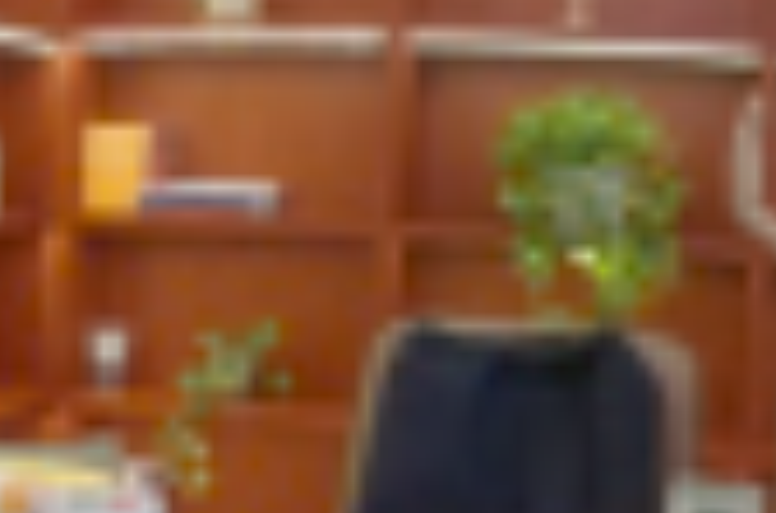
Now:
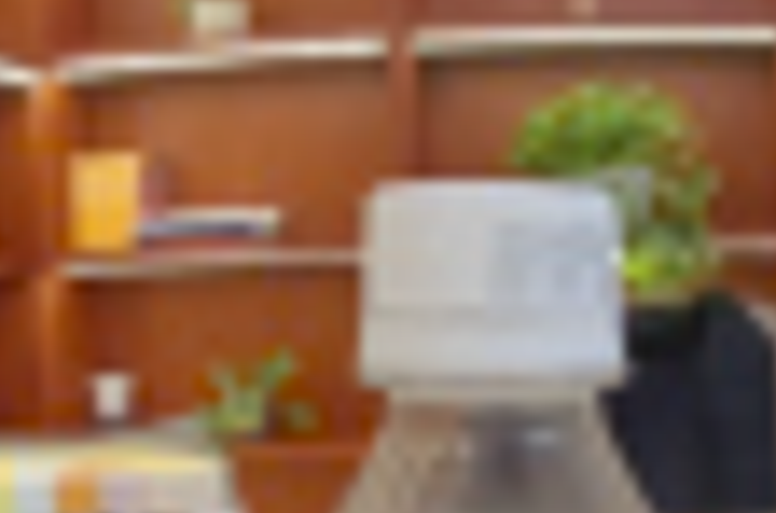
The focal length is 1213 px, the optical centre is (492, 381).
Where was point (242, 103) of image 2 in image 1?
[249, 84]
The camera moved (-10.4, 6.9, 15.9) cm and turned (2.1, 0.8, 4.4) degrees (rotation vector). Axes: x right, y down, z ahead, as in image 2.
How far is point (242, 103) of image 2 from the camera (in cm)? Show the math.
In image 1: (249, 84)
Lens distortion: too large to triangulate
Depth by eye ~ 267.1 cm
